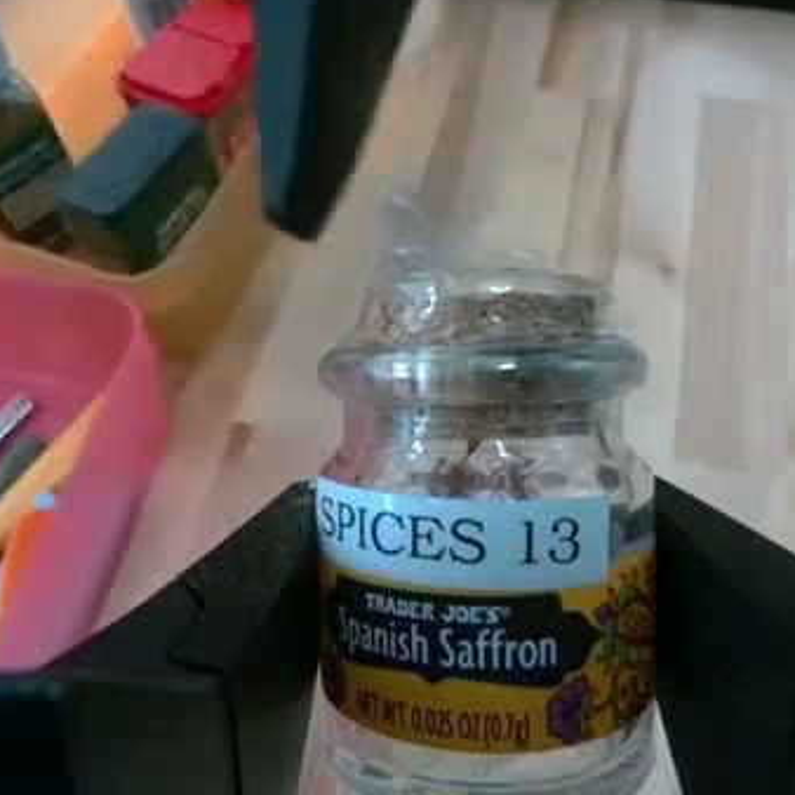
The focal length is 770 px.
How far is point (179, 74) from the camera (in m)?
0.298
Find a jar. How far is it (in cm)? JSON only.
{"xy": [483, 490], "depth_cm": 7.6}
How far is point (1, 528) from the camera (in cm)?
28.2
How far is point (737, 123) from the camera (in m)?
0.392
